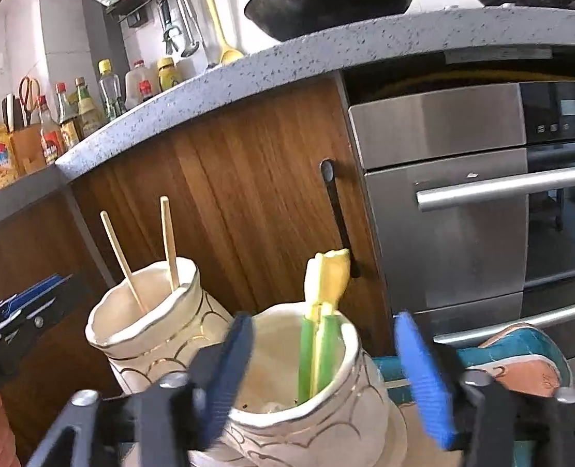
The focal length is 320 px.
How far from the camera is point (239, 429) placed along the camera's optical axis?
0.426 feet

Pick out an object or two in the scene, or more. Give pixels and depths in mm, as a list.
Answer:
- cloth [534,367]: 182 mm

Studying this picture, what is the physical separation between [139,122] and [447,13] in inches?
14.51

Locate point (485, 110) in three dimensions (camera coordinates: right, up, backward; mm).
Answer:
(213, 138, -281)

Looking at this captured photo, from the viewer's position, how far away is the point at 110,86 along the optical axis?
0.706 meters

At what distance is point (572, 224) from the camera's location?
0.301 metres

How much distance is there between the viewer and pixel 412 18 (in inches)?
9.39

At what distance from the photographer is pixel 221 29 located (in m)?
0.774

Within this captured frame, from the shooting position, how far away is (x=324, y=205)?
378 millimetres

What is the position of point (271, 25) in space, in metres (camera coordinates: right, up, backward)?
(-0.041, 0.398, -0.517)

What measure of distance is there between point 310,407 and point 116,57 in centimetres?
116.4

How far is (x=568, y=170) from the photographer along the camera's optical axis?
0.245 metres

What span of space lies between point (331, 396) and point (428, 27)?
31.5 cm

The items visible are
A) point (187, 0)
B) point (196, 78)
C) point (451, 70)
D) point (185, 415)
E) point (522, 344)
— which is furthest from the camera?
point (187, 0)

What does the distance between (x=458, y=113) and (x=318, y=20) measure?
332mm

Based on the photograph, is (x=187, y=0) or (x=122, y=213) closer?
(x=122, y=213)

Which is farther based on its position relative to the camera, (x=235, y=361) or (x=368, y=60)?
(x=368, y=60)

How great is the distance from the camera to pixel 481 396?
64 millimetres
